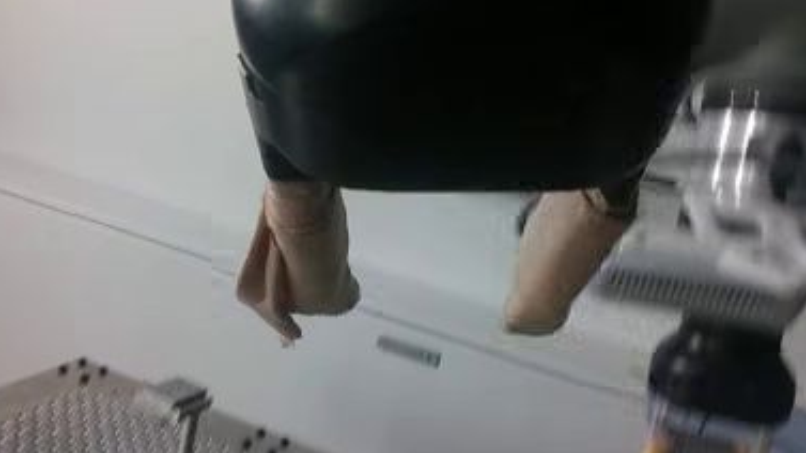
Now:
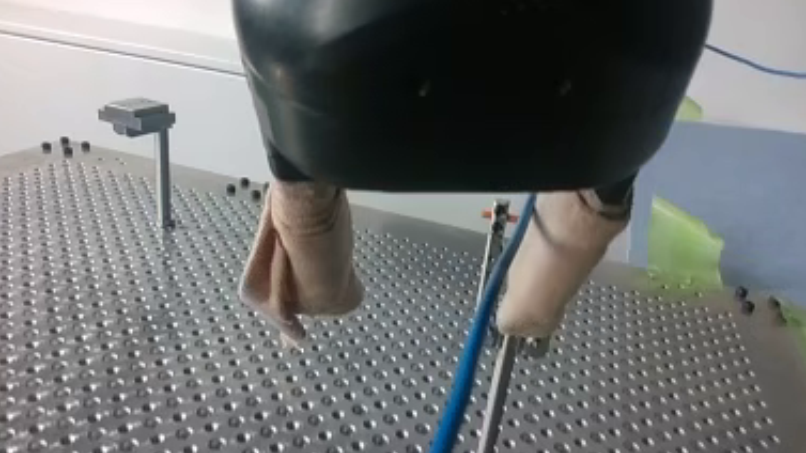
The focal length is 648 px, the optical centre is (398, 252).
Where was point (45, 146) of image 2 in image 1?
[62, 369]
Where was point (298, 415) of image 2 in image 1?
out of view
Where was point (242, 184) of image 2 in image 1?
[258, 436]
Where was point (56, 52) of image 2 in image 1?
[82, 228]
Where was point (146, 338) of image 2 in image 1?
out of view
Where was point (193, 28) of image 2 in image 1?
[219, 214]
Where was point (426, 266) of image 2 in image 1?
out of view
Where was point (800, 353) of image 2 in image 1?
out of view
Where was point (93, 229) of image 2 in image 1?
out of view
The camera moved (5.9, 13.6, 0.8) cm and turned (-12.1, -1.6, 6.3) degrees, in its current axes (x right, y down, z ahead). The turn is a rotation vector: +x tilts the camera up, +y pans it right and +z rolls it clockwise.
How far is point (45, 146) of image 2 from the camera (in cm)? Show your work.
Same point in image 1: (62, 369)
Lens distortion: small
Without the rotation = (62, 369) rotated by (12.1, 1.6, -6.3) degrees = (98, 264)
Shift in y = 264 - 146 = 118 px
Pixels from centre = 264 - 252 = 12 px
Depth = (focal length * move down - pixels from centre * move ahead) / shift = (648 * 13.6 - 12 * 0.8) / 118 = (8812.8 - 9.6) / 118 = 8803.2 / 118 = 74.6 cm
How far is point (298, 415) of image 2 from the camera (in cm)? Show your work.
Same point in image 1: out of view, so can't triangulate
Estimated depth: about 38.8 cm
